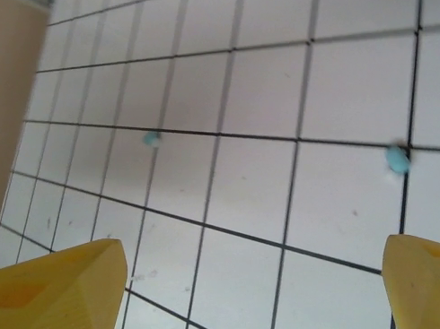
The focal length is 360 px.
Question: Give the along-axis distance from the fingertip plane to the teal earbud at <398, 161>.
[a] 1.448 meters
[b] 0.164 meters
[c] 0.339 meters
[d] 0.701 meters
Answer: b

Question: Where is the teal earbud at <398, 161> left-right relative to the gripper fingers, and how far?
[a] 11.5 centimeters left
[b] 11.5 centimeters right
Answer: b

